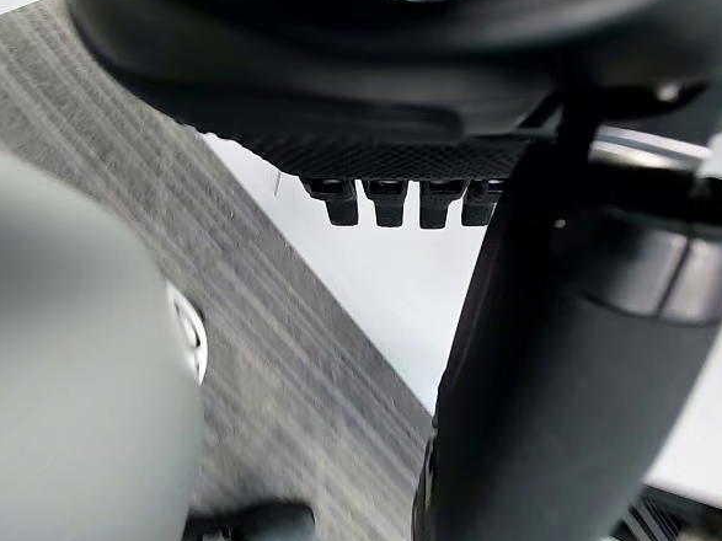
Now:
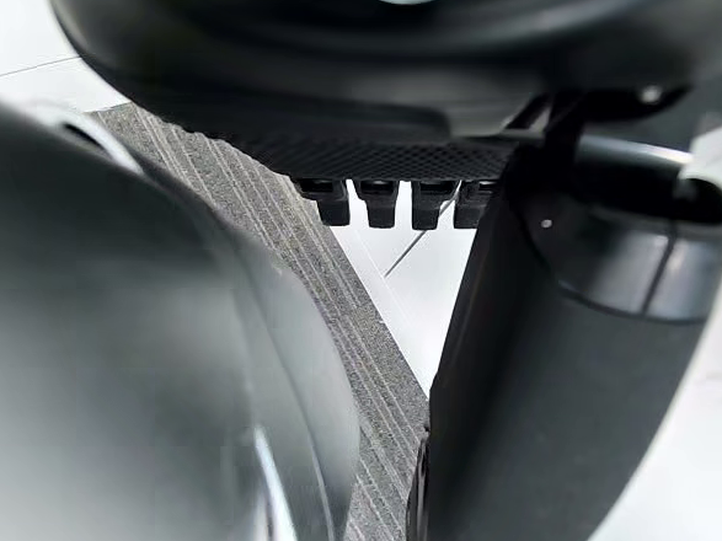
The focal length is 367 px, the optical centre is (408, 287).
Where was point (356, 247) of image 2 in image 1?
[242, 169]
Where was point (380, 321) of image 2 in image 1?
[285, 241]
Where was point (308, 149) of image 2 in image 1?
on the gripper
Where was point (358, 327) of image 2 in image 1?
[263, 250]
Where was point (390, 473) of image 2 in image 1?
[315, 374]
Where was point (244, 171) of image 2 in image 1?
[103, 96]
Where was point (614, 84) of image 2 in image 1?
on the gripper
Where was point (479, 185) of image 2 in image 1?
on the gripper
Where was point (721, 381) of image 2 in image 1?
hidden
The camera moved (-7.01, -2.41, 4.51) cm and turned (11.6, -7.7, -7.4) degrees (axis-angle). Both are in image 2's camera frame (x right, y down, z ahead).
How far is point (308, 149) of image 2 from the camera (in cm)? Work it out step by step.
Same point in image 1: it moves with the camera, so can't triangulate
Depth ≈ 7.4 cm
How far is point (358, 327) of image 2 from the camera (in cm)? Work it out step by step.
Same point in image 1: (263, 250)
Lens distortion: small
With the camera's turn undone = (263, 250) rotated by (-11.6, 7.7, 7.4) degrees = (319, 310)
Shift in x = 319 - 358 = -39 px
Pixels from centre = 319 - 408 = -89 px
Depth = (focal length * move right - pixels from centre * move ahead) / shift = (367 * (-7.01) - (-89) * 4.51) / (-39) = (-2572.67 - (-401.39)) / (-39) = -2171.28 / (-39) = 55.7 cm
